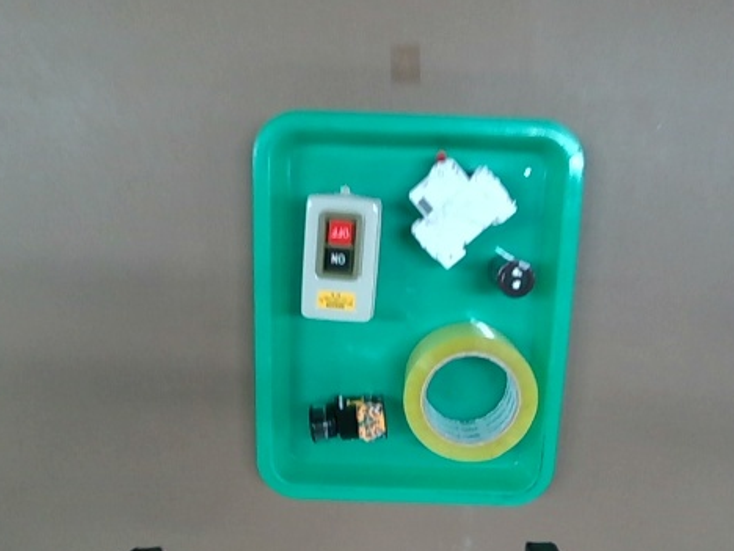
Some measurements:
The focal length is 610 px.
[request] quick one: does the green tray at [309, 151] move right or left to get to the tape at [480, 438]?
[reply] right
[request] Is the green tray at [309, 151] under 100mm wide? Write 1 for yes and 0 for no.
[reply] 0
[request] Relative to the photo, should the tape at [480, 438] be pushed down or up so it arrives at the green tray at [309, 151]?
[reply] up
